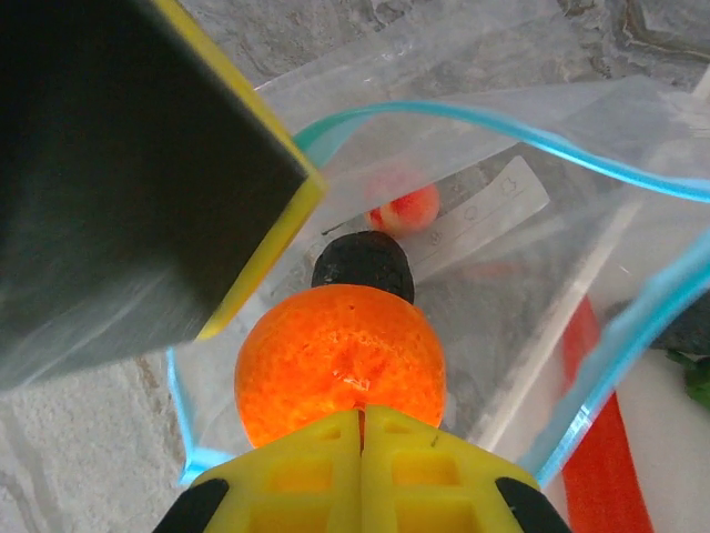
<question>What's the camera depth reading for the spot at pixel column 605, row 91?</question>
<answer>About 0.283 m.</answer>
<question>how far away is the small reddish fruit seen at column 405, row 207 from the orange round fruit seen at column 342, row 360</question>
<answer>Estimated: 0.154 m.</answer>
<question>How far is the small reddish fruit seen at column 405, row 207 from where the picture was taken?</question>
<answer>The small reddish fruit seen at column 405, row 207 sits about 0.251 m away.</answer>
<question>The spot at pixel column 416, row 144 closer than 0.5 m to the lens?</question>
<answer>yes</answer>
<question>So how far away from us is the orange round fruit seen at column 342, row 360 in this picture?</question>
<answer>0.112 m, roughly.</answer>
